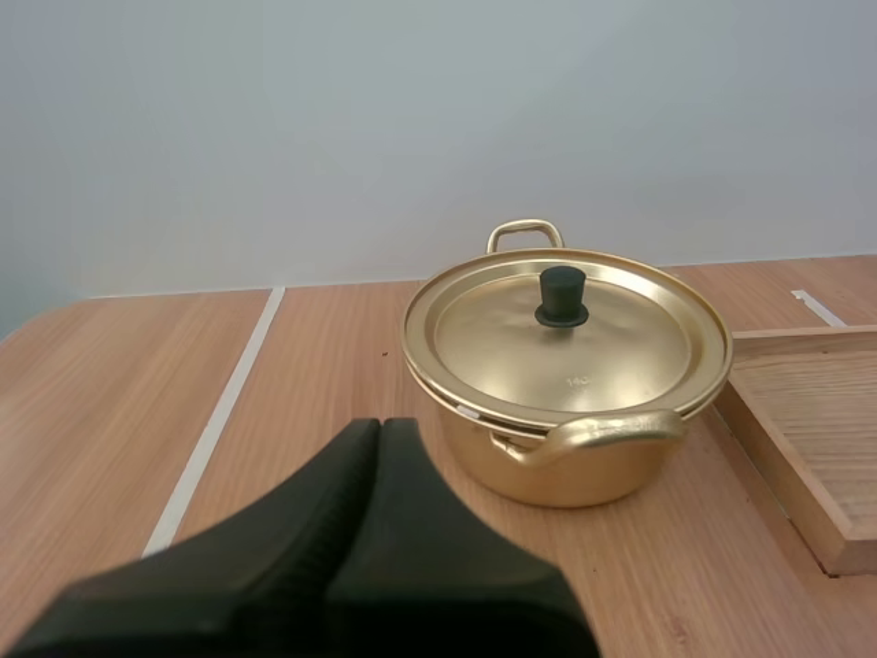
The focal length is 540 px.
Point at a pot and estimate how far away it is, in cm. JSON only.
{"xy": [589, 474], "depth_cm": 24.6}
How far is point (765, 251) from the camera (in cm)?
49.1
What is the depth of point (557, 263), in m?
0.343
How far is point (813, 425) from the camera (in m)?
0.300
